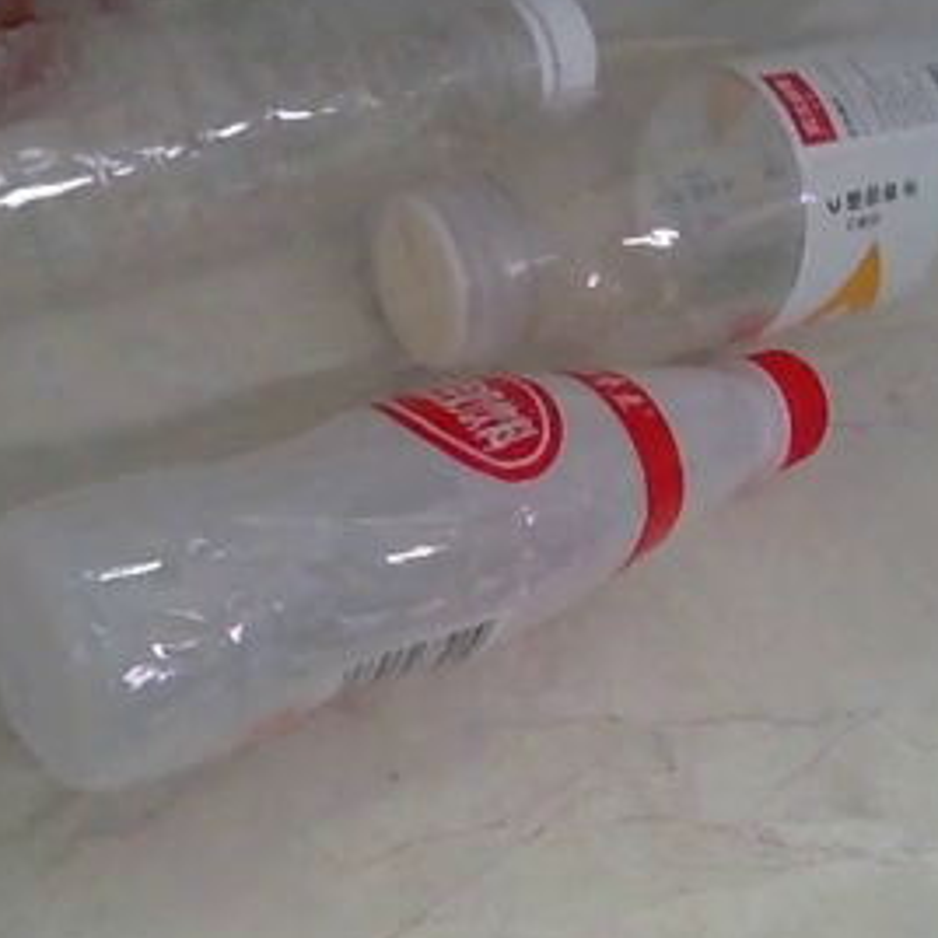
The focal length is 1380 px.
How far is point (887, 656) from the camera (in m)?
0.356
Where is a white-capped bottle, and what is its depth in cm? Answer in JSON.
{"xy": [743, 201], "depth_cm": 30.6}
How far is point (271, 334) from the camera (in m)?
0.315
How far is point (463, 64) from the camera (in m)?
0.305
